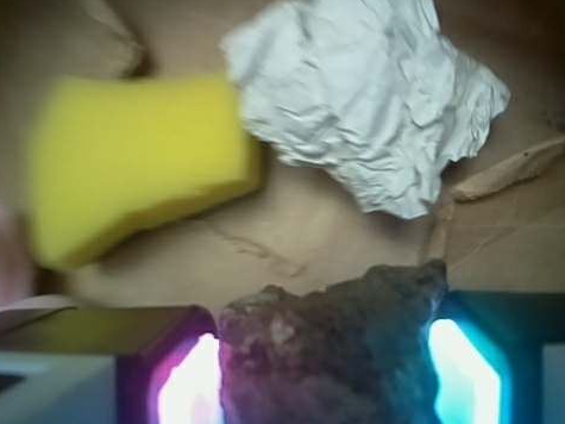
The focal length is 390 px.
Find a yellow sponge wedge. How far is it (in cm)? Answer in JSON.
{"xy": [131, 156], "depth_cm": 8.8}
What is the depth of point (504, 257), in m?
0.10
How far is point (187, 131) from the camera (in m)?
0.09
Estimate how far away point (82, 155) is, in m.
0.09
